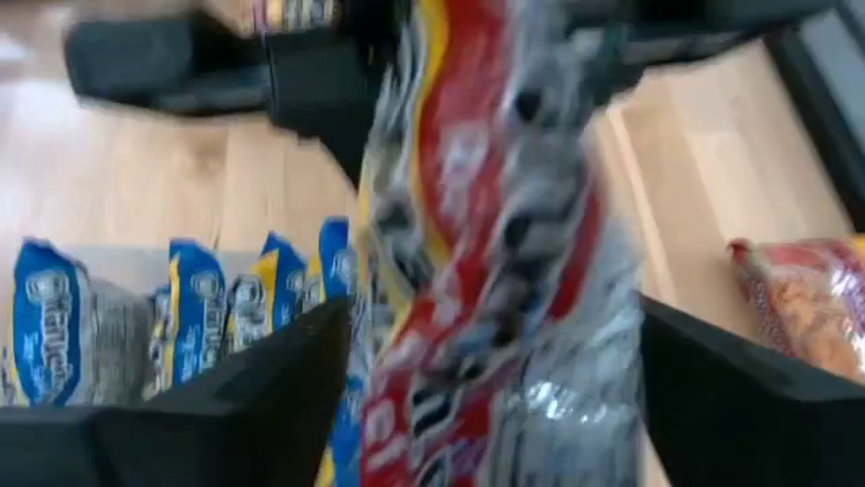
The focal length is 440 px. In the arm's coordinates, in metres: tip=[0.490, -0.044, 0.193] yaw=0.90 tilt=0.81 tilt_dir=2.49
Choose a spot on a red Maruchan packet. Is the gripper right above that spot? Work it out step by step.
Red Maruchan packet: at (557, 410)
Where the gripper would land: (452, 401)
Error right in the picture ~ 0.012 m
Error up in the picture ~ -0.023 m
Picture right, in the arm's axes = (cos(yaw), sin(yaw)) = (cos(0.90), sin(0.90)) = (0.622, 0.783)
Picture up, in the arm's axes = (-sin(yaw), cos(yaw)) = (-0.783, 0.622)
Move = error right * picture right + error up * picture up = 0.012 * (0.622, 0.783) + (-0.023) * (-0.783, 0.622) = (0.025, -0.005) m
Goal = tip + move = (0.490, -0.044) + (0.025, -0.005) = (0.515, -0.049) m
Length of the move = sqrt(0.025**2 + (-0.005)**2) = 0.025 m
Lined up (within 0.02 m)? 0.025 >= 0.02, so no
